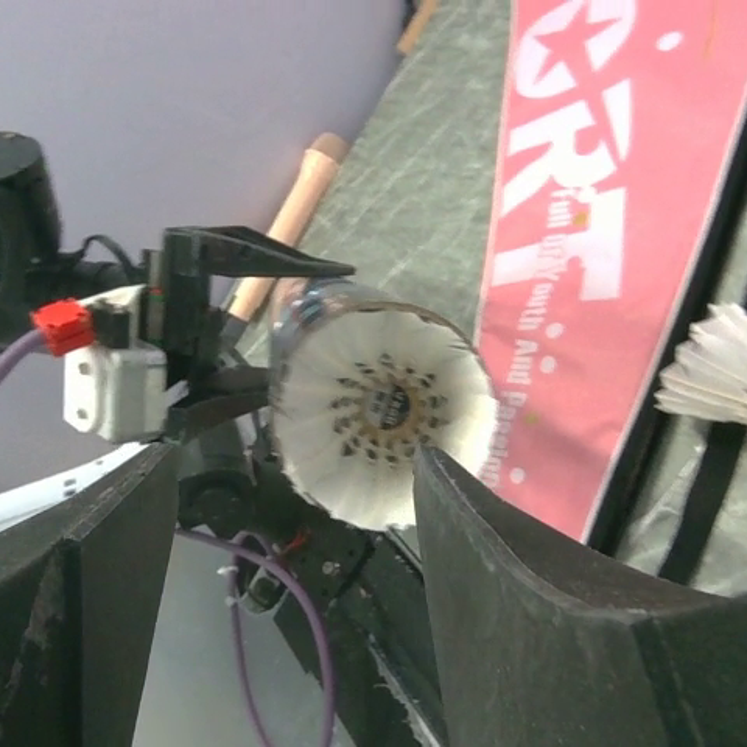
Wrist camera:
- What forward advance puts the fingertips level with the shuttlecock located at (733, 382)?
- 127 millimetres along the approach axis.
- How far is it from the fingertips to the black strap?
- 314 millimetres away.
- How far do I need to slide sideways to line up with the shuttlecock located at (733, 382)?
- Best guess: 210 millimetres right.
